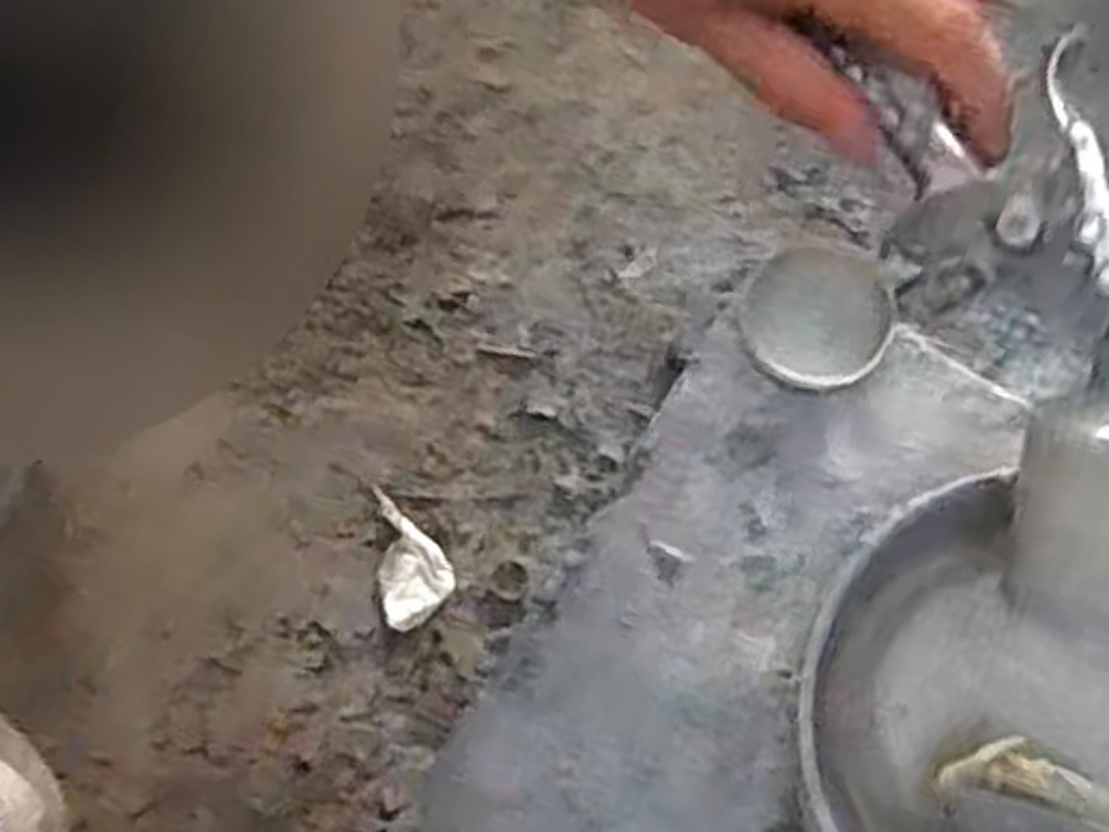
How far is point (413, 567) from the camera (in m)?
0.582
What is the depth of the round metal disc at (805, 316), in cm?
52.9
